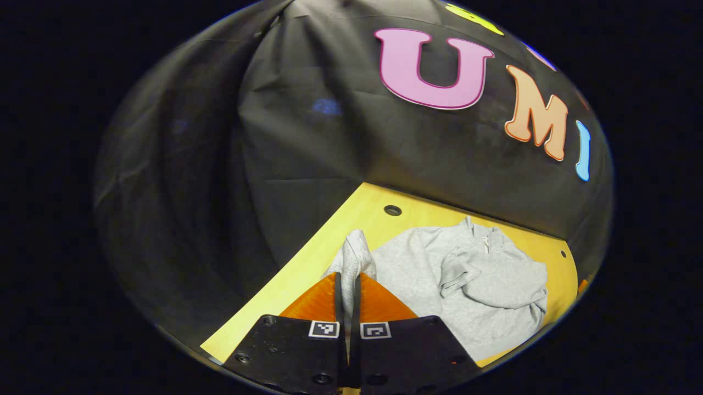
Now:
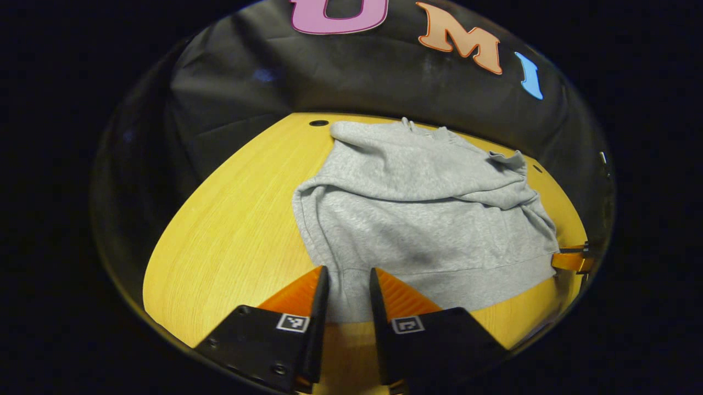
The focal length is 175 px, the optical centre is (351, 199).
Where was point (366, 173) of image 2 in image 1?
[437, 293]
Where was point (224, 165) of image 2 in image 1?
[303, 244]
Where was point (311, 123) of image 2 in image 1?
[385, 208]
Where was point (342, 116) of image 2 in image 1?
[411, 200]
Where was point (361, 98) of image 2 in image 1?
[434, 186]
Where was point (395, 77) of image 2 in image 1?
[470, 170]
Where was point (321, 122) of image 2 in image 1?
[394, 208]
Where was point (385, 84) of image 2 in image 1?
[460, 176]
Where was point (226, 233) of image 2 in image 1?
hidden
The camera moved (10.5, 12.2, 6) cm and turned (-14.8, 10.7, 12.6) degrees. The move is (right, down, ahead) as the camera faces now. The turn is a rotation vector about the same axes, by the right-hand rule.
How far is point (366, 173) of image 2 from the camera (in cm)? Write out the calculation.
In image 1: (437, 293)
Lens distortion: too large to triangulate
Depth ~ 22.9 cm
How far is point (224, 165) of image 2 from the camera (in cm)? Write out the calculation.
In image 1: (303, 244)
Lens distortion: too large to triangulate
Depth ~ 27.8 cm
